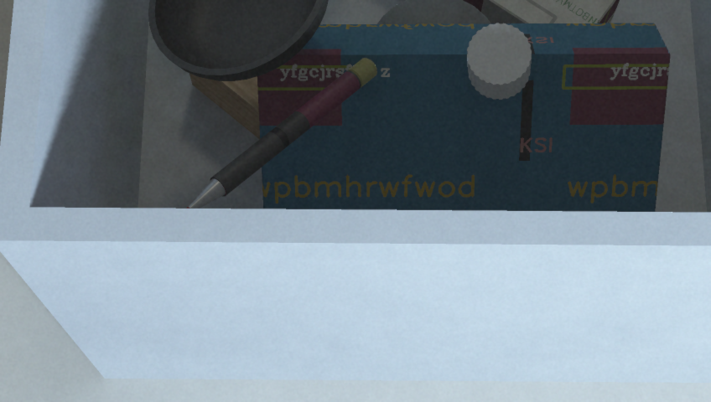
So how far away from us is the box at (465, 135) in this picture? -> approx. 60.4 cm
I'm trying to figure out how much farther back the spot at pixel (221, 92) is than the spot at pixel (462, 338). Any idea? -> approx. 9.9 cm
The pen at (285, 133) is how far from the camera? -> approx. 55.7 cm
